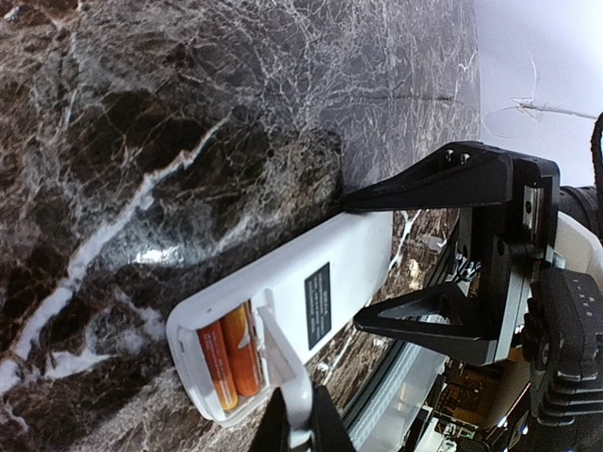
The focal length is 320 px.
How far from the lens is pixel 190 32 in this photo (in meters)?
0.079

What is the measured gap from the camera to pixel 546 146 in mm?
506

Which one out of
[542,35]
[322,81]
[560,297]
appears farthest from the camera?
[542,35]

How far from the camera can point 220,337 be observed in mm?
95

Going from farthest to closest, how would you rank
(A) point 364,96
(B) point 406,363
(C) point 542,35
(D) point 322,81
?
1. (C) point 542,35
2. (B) point 406,363
3. (A) point 364,96
4. (D) point 322,81

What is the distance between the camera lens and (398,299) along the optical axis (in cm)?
18.5

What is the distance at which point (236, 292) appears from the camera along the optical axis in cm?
9.9

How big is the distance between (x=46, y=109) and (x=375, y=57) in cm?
16.4

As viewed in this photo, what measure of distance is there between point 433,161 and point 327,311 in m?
0.098

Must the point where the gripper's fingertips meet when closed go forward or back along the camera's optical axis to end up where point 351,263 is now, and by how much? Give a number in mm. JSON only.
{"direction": "forward", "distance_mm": 51}

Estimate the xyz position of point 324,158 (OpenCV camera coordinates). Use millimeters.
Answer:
(14, -31, 142)

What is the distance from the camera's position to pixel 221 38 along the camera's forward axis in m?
0.087

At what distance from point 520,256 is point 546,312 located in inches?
1.65

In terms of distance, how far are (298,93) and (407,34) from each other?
5.38 inches

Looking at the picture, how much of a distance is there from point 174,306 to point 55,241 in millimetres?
44

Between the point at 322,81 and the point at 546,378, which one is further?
the point at 322,81

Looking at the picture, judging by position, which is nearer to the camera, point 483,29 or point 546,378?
point 546,378

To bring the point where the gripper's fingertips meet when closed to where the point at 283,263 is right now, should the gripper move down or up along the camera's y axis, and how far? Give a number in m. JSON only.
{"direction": "up", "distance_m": 0.041}

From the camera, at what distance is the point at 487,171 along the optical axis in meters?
0.115

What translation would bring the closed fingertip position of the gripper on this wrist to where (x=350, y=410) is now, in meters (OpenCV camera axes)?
(0.049, 0.110, 0.162)

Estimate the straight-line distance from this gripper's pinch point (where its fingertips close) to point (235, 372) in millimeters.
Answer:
25

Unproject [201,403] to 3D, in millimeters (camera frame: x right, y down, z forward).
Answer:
(-31, 60, 96)

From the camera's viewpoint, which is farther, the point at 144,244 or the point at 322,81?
the point at 322,81

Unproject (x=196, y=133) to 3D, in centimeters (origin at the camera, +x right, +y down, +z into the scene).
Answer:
(-2.9, -2.8, 9.0)

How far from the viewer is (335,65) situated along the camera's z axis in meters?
0.135

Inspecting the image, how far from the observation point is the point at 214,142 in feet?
0.313

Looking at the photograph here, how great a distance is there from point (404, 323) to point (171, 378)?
121mm
